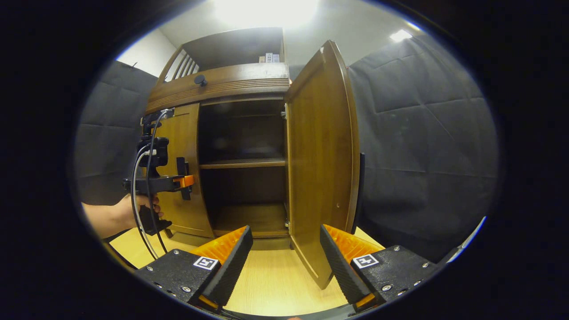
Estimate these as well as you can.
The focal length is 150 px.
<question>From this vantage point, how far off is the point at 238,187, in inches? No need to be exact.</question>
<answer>31in</answer>
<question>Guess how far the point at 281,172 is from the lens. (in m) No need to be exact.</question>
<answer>0.80m</answer>
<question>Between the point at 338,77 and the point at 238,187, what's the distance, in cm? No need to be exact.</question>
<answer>78cm</answer>
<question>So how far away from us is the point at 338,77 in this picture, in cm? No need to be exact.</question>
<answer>13cm</answer>
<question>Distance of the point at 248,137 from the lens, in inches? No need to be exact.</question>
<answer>29in</answer>
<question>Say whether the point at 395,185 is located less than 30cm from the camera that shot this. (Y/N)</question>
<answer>N</answer>
